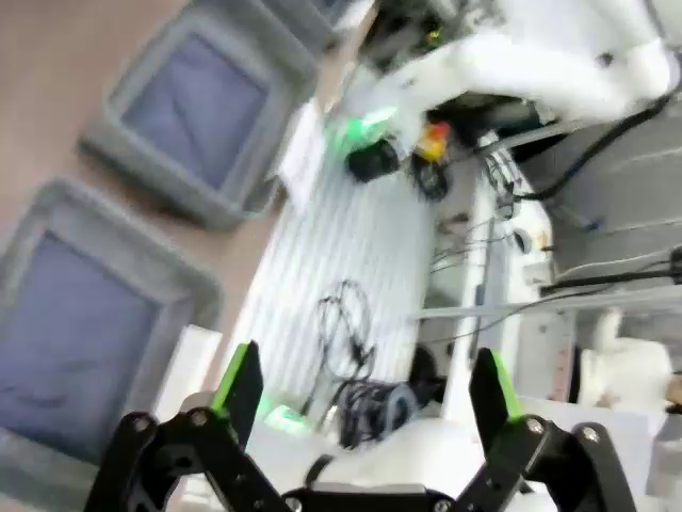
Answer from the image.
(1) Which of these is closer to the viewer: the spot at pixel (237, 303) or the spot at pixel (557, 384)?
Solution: The spot at pixel (237, 303)
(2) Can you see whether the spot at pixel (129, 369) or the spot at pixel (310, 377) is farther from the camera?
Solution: The spot at pixel (310, 377)
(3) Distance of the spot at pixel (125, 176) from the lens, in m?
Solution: 0.40 m
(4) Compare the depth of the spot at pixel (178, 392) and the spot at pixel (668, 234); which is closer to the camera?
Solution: The spot at pixel (178, 392)
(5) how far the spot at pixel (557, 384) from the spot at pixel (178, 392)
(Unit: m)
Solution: 0.96 m
